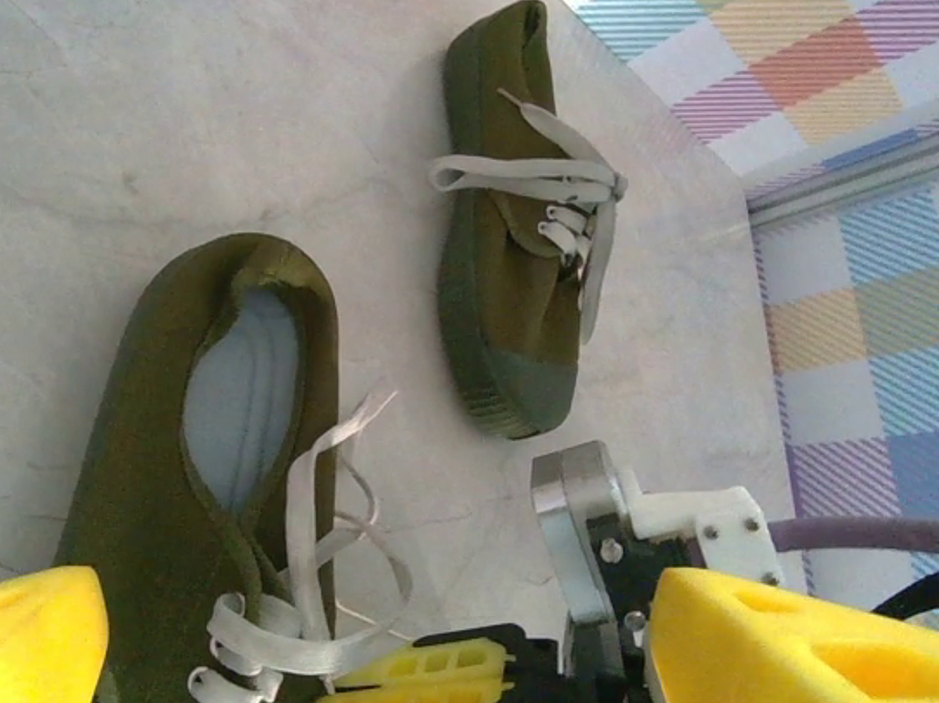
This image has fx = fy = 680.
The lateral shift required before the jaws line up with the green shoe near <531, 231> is 3.3 in right.
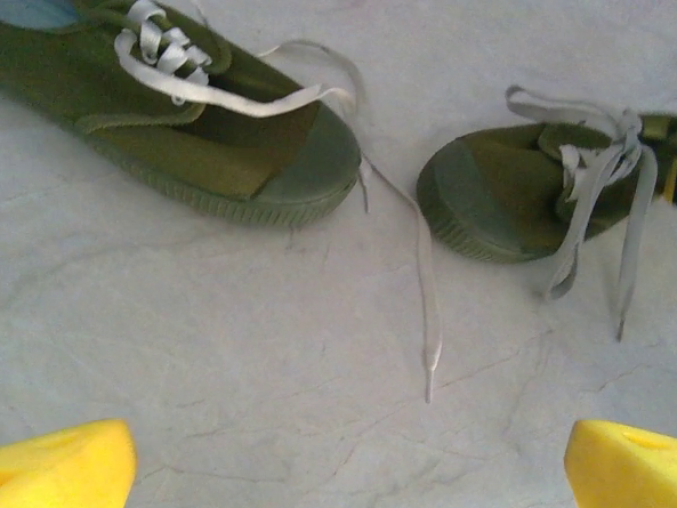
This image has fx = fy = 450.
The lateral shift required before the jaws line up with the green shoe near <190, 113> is 3.3 in left.
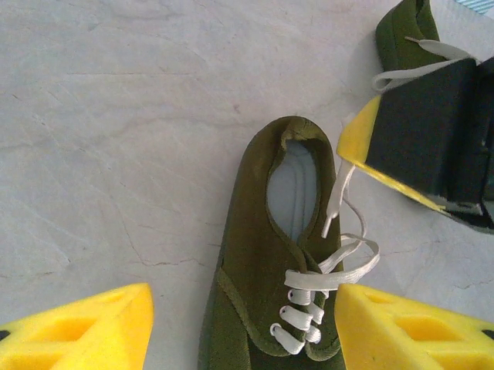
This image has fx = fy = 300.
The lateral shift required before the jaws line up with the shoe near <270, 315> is 0.7 in right.
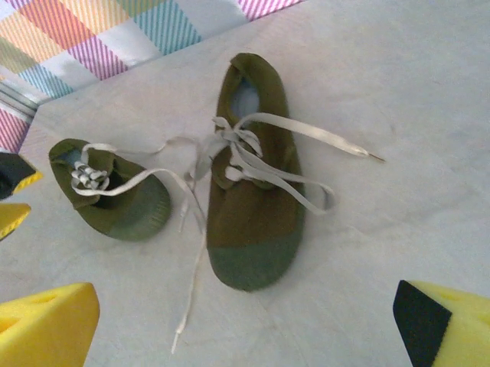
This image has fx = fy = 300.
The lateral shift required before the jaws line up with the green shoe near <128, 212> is 5.5 in left.
